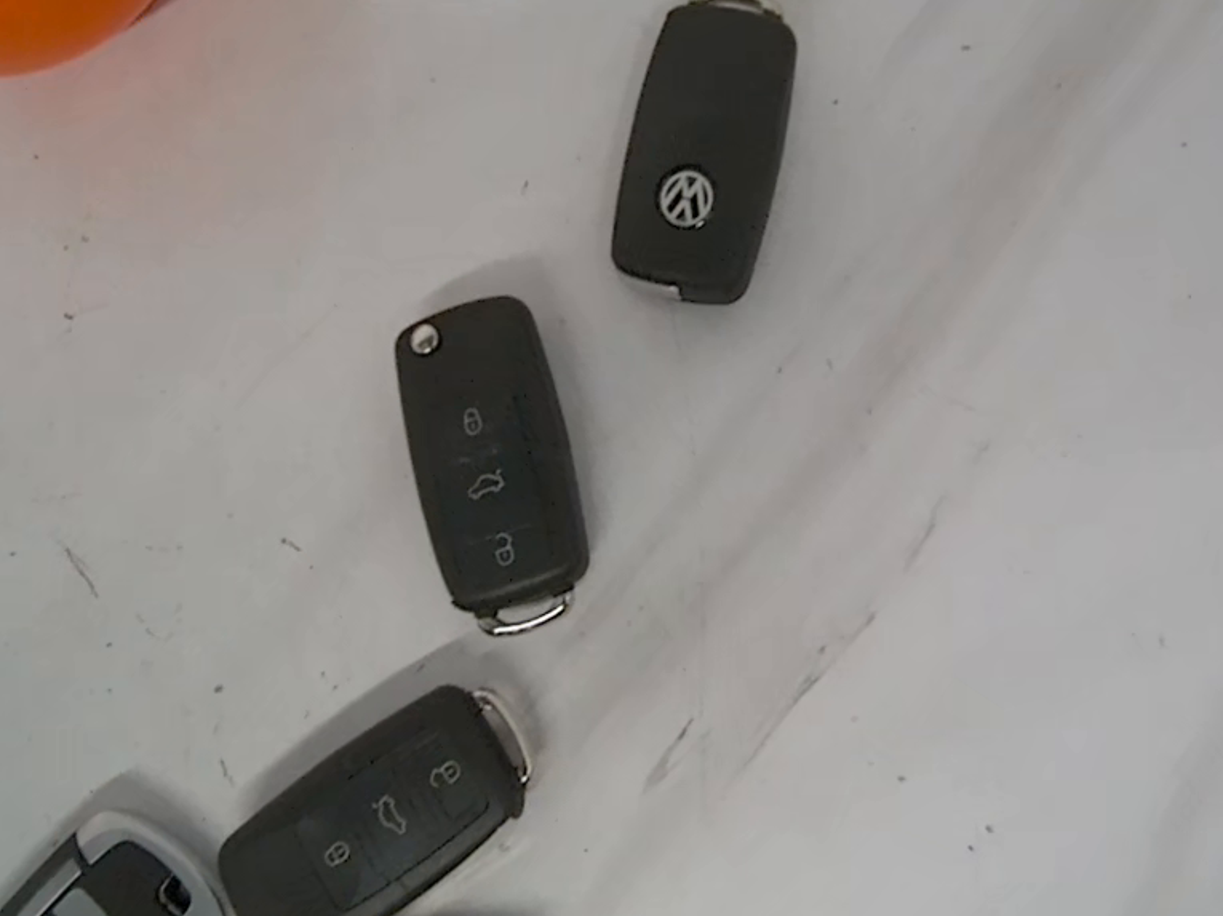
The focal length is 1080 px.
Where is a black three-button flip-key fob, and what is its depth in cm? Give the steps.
Location: (701, 170)
Opposite edges: (633, 125), (781, 162)
Apparent span = sqrt((781 - 633)^2 + (162 - 125)^2) = 153 px
Actual span: about 3.5 cm
Distance from the camera = focal length * actual span / apparent span = 1080 * 3.5 / 153 = 24.7 cm
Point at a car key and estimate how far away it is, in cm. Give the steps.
Location: (358, 836)
Opposite edges: (327, 756), (423, 891)
Apparent span = sqrt((423 - 327)^2 + (891 - 756)^2) = 166 px
Actual span: about 3.4 cm
Distance from the camera = focal length * actual span / apparent span = 1080 * 3.4 / 166 = 22.1 cm
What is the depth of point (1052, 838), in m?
0.23
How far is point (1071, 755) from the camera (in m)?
0.23
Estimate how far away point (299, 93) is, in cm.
27.3
